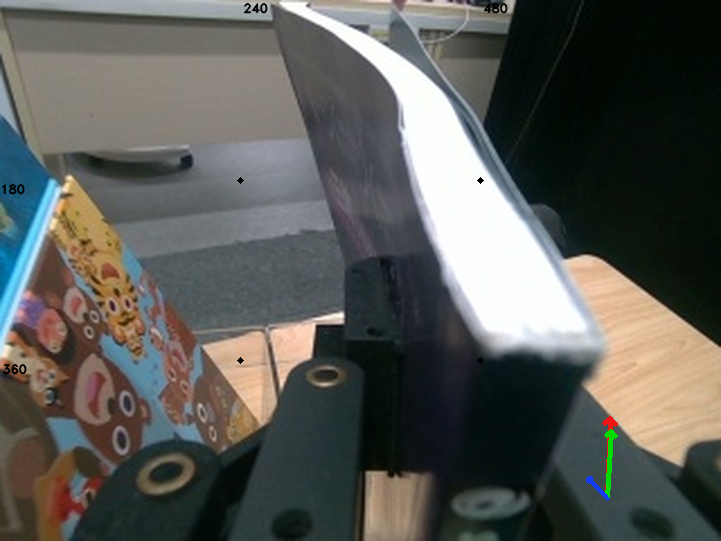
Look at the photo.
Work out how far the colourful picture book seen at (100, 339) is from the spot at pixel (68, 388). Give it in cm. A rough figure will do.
3

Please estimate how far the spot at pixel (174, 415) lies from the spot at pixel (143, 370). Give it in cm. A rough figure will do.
3

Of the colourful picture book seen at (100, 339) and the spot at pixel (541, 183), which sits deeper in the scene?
spot at pixel (541, 183)

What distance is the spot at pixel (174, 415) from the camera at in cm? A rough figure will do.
25

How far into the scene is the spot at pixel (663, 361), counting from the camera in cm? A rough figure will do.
57

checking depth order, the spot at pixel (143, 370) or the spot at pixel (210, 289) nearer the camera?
spot at pixel (143, 370)

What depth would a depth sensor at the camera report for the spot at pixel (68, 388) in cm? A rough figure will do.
17

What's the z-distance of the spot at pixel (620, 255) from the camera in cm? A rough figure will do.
153

